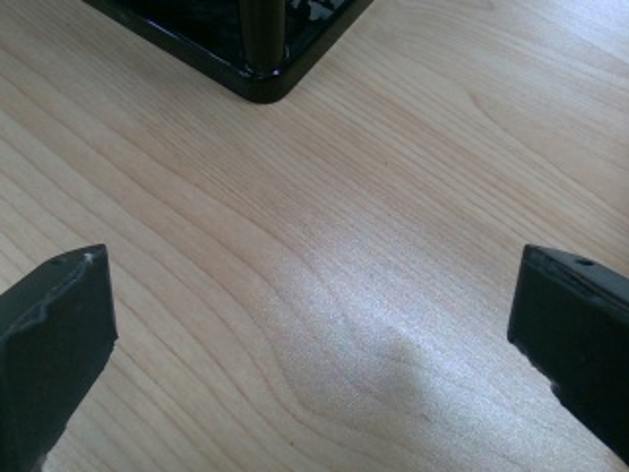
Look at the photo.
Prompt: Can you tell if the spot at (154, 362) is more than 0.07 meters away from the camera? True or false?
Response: true

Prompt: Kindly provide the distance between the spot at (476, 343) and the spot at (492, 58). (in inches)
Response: around 4.7 inches

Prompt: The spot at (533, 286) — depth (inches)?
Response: around 3.4 inches

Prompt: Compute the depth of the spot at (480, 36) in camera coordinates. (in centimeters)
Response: around 19.1 centimeters

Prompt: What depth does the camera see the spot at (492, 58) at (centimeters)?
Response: around 18.6 centimeters

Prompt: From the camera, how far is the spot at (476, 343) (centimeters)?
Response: around 14.0 centimeters

